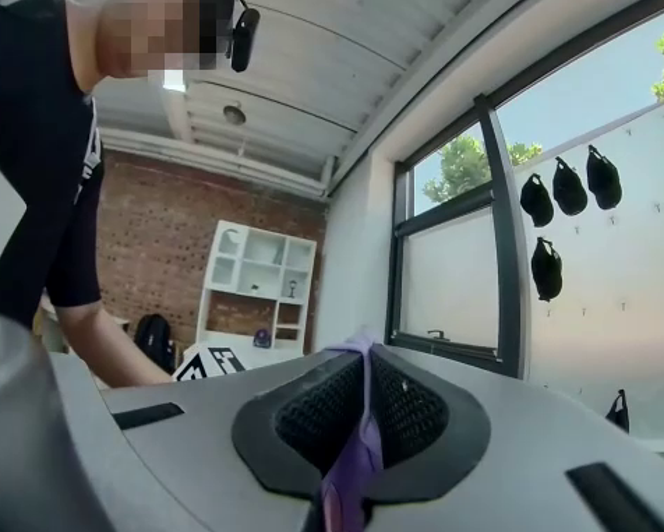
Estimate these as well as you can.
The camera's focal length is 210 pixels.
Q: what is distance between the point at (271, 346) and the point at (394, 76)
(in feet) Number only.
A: 8
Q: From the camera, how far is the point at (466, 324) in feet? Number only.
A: 3
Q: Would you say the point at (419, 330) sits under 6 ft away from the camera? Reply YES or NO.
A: YES
